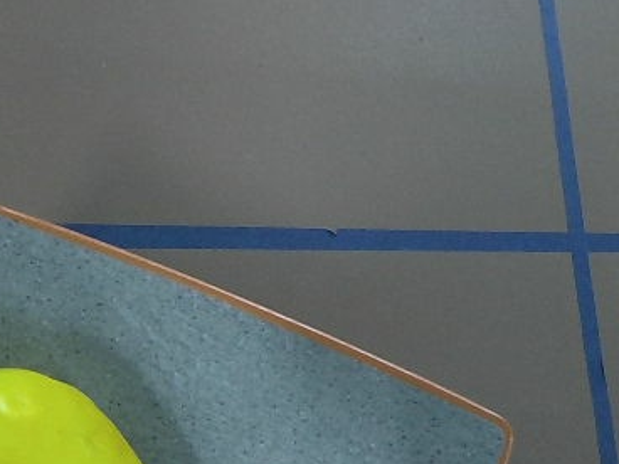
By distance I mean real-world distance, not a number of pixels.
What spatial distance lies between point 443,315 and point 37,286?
0.190 meters

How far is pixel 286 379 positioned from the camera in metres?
0.281

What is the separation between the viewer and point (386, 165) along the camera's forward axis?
37.6cm

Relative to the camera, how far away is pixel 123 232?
33.0 cm

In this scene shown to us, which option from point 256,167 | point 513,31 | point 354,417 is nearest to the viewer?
point 354,417

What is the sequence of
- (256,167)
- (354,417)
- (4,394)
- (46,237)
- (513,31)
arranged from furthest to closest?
1. (513,31)
2. (256,167)
3. (354,417)
4. (46,237)
5. (4,394)

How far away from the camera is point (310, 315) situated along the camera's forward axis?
1.142 feet

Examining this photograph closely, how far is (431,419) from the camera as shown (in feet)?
0.949

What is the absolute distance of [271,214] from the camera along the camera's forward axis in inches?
13.89

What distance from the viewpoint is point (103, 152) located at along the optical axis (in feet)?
1.098

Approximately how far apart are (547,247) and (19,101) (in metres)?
0.259

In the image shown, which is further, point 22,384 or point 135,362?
point 135,362

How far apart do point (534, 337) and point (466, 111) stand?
11.8 centimetres

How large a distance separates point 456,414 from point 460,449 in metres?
0.013

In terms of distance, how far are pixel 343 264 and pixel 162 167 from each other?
93 millimetres

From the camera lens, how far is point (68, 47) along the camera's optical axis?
33.9 centimetres

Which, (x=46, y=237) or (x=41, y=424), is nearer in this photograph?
(x=41, y=424)

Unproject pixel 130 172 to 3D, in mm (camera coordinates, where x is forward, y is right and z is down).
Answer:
(336, -77, -26)

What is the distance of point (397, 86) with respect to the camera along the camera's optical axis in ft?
1.271

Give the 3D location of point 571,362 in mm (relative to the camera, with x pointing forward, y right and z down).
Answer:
(385, 129, 64)

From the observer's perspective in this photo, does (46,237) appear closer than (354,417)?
Yes

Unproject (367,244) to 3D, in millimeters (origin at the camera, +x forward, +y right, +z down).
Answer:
(364, 27, 6)

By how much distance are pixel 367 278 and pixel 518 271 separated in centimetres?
8.2
